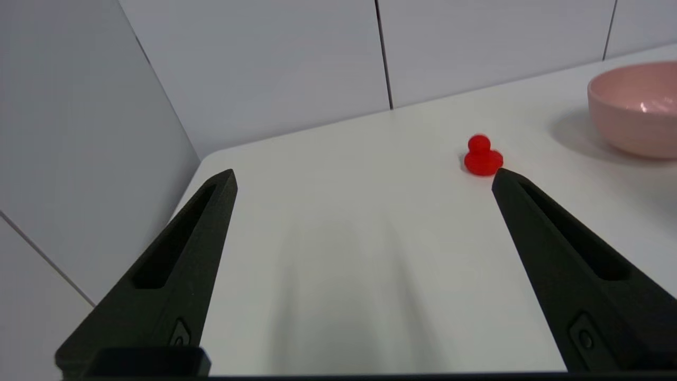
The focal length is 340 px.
Q1. What's the 3D distance the surface at (507,23) to the surface at (309,119)?
A1. 15.4 inches or so.

Q2. Distance, the surface at (386,198) to the surface at (641,95)?
A2. Approximately 13.7 inches.

Q3. camera to the surface at (246,161) distance pls
A3. I'd estimate 24.1 inches.

Q4. The surface at (507,23) vs the surface at (386,198), which is nearer the lens?
A4. The surface at (386,198) is in front.

Q5. does the surface at (335,87) exceed 60 inches in distance from the camera
A5. No

Q6. Kindly provide the distance between the surface at (45,230) and the surface at (335,87).
A6. Looks like 18.7 inches.

